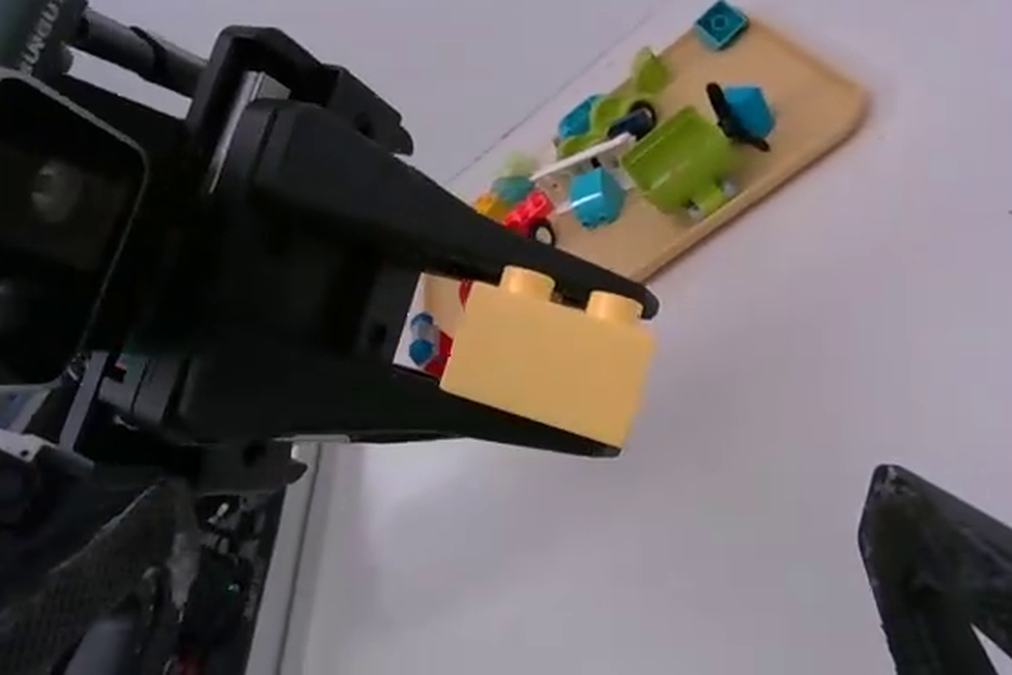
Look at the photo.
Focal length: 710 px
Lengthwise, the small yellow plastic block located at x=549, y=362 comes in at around 32 mm.
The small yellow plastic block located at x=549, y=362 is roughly 20 mm across.
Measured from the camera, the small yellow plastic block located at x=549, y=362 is 120 mm away.
